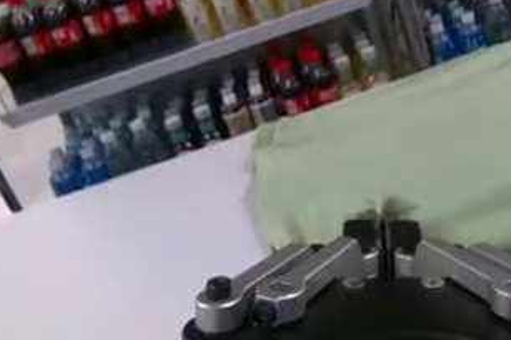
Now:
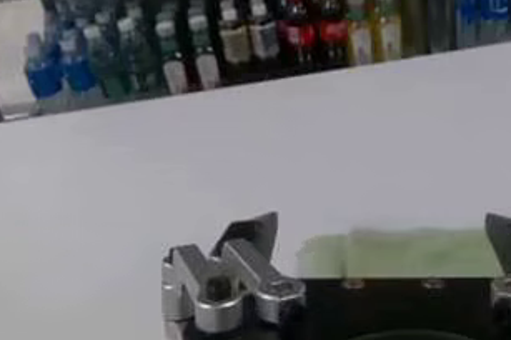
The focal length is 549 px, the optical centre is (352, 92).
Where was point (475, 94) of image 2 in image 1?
[410, 114]
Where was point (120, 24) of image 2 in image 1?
[132, 125]
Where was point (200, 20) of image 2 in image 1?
[204, 109]
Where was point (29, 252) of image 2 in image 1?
[52, 298]
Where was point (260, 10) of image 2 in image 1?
[257, 90]
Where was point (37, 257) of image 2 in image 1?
[59, 300]
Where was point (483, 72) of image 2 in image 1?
[418, 95]
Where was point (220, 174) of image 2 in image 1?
[202, 213]
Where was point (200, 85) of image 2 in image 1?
hidden
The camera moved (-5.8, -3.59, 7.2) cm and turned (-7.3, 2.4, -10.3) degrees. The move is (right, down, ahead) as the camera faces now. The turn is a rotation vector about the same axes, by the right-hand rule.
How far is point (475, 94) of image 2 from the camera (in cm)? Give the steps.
Same point in image 1: (410, 114)
Lens distortion: small
Without the rotation = (410, 114) rotated by (7.3, -2.4, 10.3) degrees = (388, 52)
Disparity in x = 388 − 475 = -87 px
Pixels from centre = 388 − 352 = 36 px
Depth = (focal length × move right − pixels from centre × move ahead) ÷ disparity = (549 × (-5.8) − 36 × 7.2) ÷ (-87) = (-3184.2 − 259.2) ÷ (-87) = -3443.4 ÷ (-87) = 39.6 cm
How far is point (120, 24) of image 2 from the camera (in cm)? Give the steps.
Same point in image 1: (132, 125)
Lens distortion: small
Without the rotation = (132, 125) rotated by (7.3, -2.4, 10.3) degrees = (108, 12)
Disparity in x = 108 − 120 = -12 px
Pixels from centre = 108 − 352 = -244 px
Depth = (focal length × move right − pixels from centre × move ahead) ÷ disparity = (549 × (-5.8) − (-244) × 7.2) ÷ (-12) = (-3184.2 − (-1756.8)) ÷ (-12) = -1427.4 ÷ (-12) = 119.0 cm
